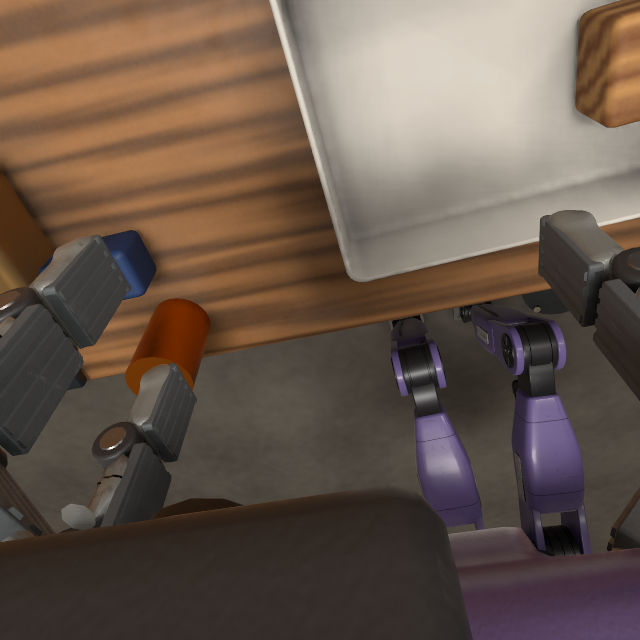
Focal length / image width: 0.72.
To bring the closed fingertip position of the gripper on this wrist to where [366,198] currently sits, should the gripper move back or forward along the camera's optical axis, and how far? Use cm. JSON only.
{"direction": "forward", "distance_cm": 14.3}

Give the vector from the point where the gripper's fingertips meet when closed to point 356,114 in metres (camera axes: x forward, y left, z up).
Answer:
(0.112, -0.016, 0.106)

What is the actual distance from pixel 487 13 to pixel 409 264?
0.434ft

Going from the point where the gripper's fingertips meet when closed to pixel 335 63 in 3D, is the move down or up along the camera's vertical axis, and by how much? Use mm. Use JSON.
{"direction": "up", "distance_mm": 127}

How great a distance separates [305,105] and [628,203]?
186 mm

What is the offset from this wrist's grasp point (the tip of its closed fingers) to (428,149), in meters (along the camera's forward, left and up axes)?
(0.124, -0.060, 0.091)

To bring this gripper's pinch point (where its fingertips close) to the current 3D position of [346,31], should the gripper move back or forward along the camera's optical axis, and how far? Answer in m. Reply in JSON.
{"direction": "forward", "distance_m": 0.088}

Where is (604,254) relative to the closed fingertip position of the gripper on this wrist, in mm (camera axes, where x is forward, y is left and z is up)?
(-38, -65, 6)

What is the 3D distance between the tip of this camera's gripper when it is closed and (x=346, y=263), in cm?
11.4

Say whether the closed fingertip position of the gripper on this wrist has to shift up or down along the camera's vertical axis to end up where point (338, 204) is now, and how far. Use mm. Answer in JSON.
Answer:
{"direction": "up", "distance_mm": 60}

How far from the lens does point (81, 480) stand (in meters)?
1.875

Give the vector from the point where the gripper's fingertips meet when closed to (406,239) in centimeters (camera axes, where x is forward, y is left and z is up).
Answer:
(13.9, -4.9, 4.0)

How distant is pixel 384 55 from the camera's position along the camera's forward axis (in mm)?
248

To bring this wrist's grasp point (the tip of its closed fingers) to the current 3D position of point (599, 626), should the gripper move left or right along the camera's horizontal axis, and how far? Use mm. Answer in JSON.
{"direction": "right", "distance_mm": 16}

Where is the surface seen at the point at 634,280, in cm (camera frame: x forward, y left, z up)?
(10.7, -7.2, 0.9)

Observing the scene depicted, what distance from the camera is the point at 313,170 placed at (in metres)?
0.288

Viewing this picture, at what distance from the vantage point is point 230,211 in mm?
304

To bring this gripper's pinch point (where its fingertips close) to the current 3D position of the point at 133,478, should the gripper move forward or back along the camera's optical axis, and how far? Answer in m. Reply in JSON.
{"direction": "back", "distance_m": 0.019}

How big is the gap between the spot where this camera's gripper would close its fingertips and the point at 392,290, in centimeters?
19.6

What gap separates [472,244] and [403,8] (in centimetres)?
12.7
